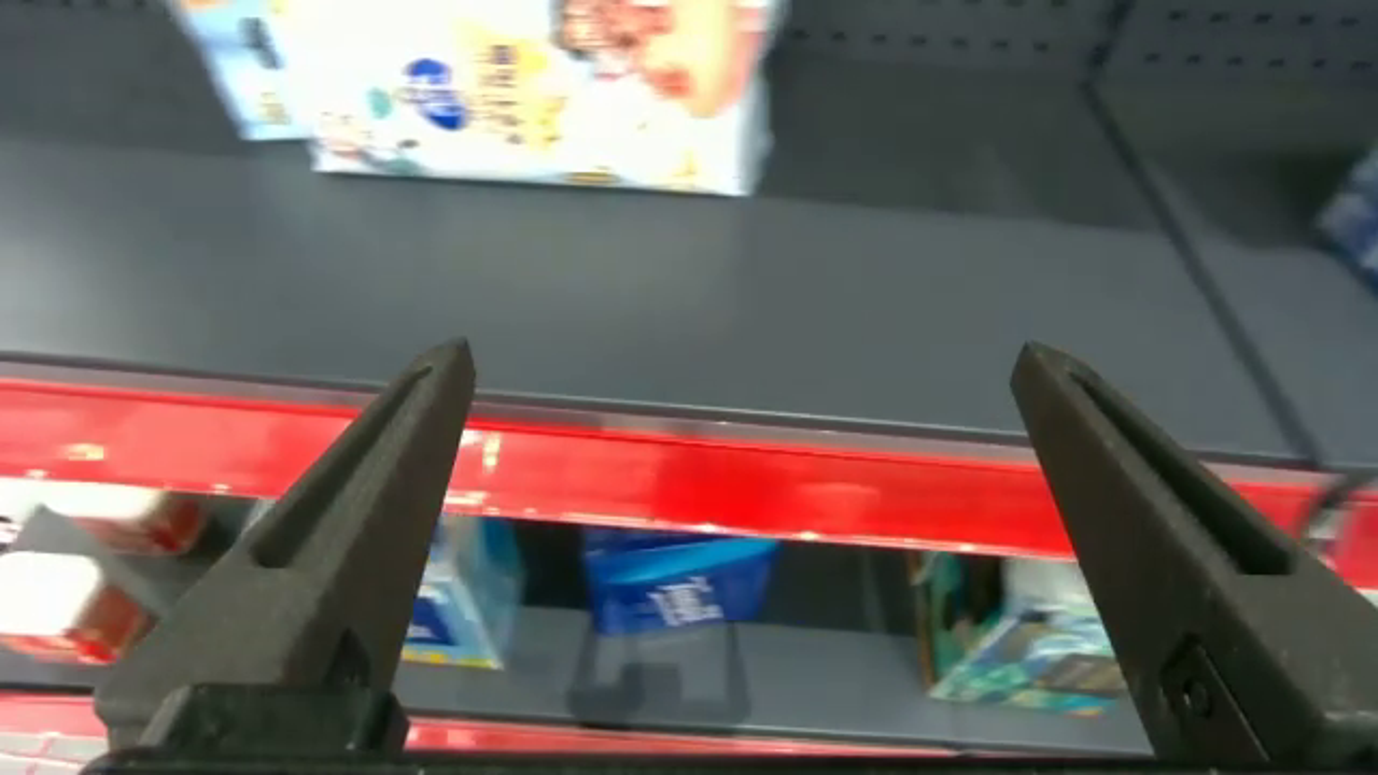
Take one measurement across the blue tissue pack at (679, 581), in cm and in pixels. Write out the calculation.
Actual size ~ 14.3 cm
Endpoints: (588, 581), (767, 581)
Size in pixels = 767 - 588 = 179 px
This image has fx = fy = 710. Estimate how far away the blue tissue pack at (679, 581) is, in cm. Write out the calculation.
Distance from the camera = focal length * actual size / size in pixels = 710 * 14.3 / 179 = 56.7 cm
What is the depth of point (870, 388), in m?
0.27
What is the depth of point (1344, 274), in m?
0.33
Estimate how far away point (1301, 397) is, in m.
0.28
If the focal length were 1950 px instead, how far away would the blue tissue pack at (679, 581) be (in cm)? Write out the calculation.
Distance from the camera = focal length * actual size / size in pixels = 1950 * 14.3 / 179 = 155.8 cm
